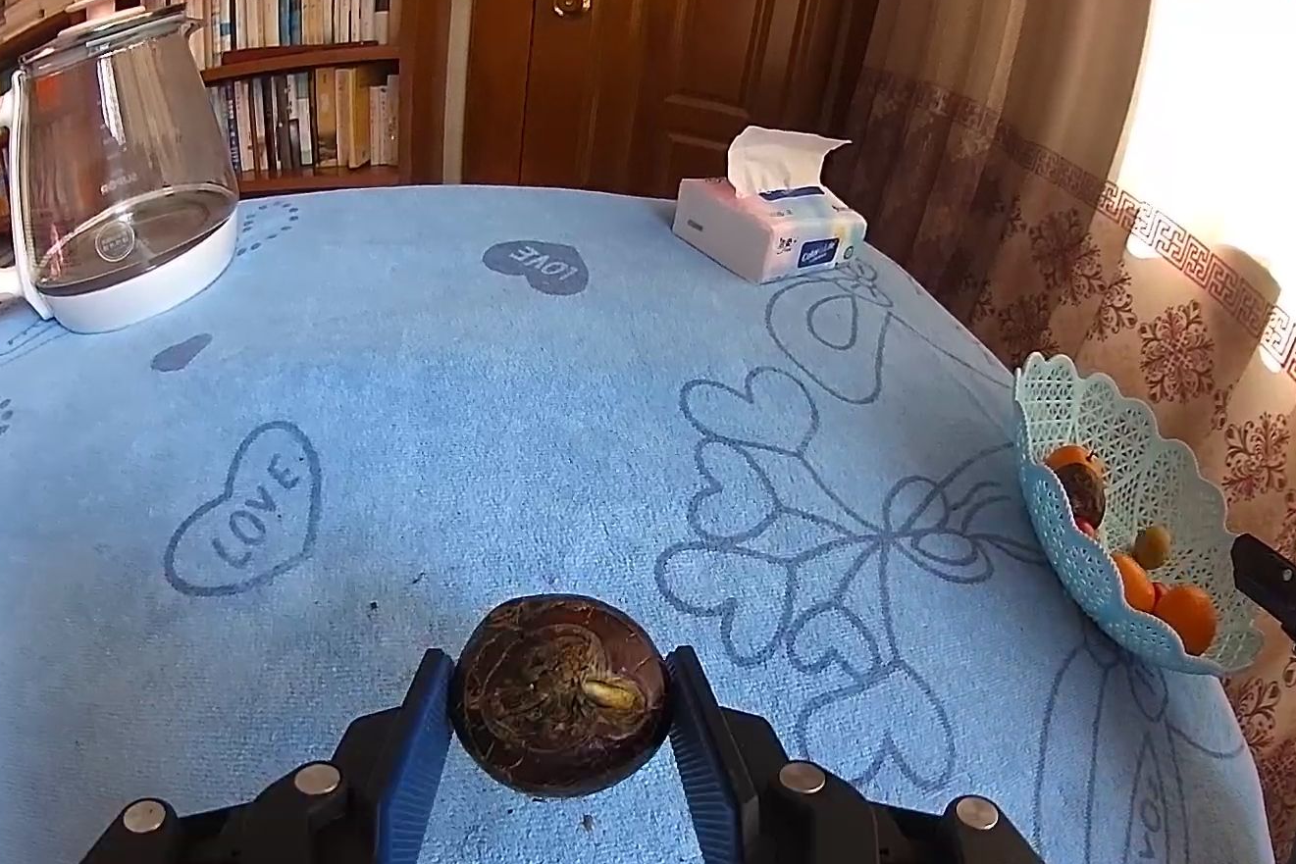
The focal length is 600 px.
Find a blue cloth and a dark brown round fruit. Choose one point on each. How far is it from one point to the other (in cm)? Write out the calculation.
Blue cloth: pixel (131, 563), depth ≈ 17.8 cm
Dark brown round fruit: pixel (556, 695), depth ≈ 10.4 cm
Gap in the image plane ≈ 15.5 cm
Depth gap = 17.8 − 10.4 = 7.4 cm
Distance = √(gap in the image plane² + depth gap²) = √(15.5² + 7.4²) = 17.2 cm
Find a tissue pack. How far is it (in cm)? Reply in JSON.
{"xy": [769, 218], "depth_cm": 34.8}
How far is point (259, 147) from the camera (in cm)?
99.0
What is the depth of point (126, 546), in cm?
18.2
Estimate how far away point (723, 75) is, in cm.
98.9
